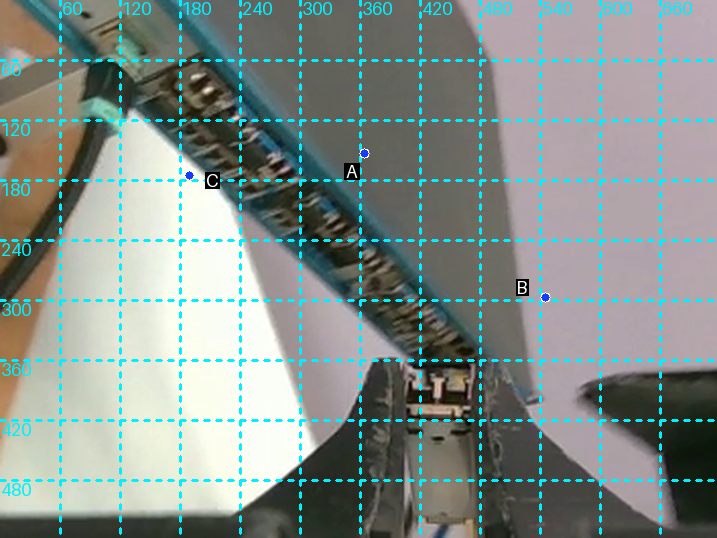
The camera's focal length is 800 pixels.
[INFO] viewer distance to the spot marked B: 29.6 inches
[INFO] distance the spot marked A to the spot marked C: 18.4 inches
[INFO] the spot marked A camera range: 12.9 inches
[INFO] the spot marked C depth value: 30.1 inches
